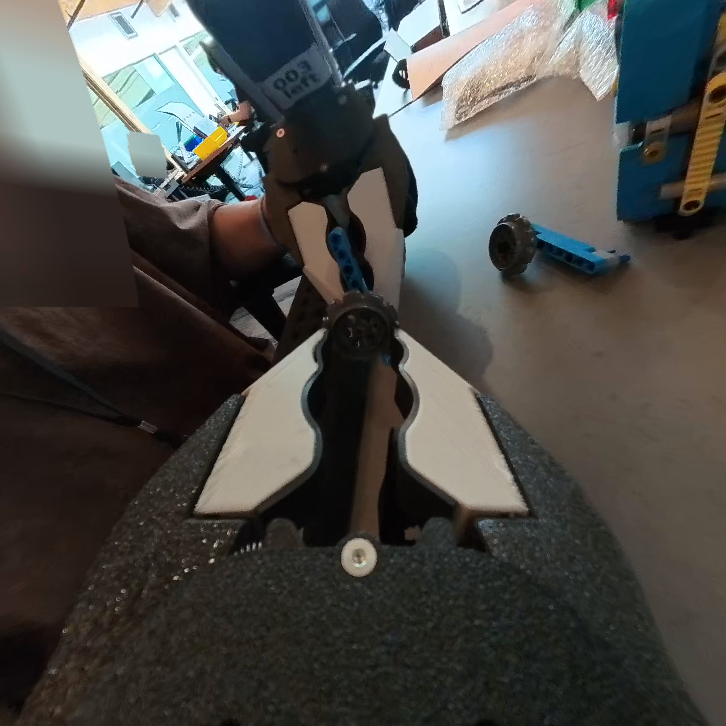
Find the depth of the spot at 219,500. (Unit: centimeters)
6.4 cm
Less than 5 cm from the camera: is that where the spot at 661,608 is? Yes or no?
no
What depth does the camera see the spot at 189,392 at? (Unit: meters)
0.314 m
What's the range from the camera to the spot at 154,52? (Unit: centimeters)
464.7 cm
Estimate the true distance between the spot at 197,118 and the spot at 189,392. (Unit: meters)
4.055 m
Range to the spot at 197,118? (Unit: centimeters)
310.5 cm
